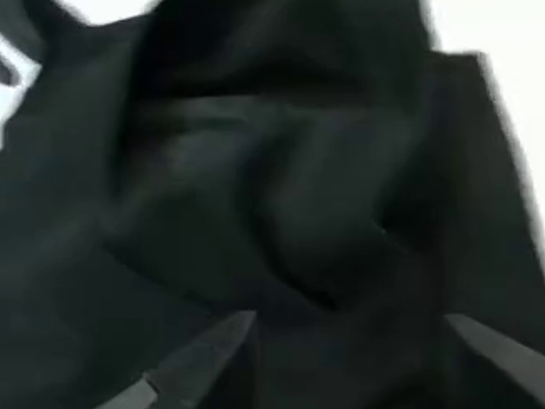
**Question:** For this image, determine the depth of the surface at (51, 275). Report lengths in m. No need to be exact.
**Answer:** approx. 0.20 metres

**Question:** farther from camera: the surface at (213, 84) or the surface at (165, 393)?
**Answer:** the surface at (213, 84)

**Question:** how far away is the surface at (150, 93) from the camera in this shot
Report lengths in m. No need to be exact.
**Answer:** approx. 0.25 metres

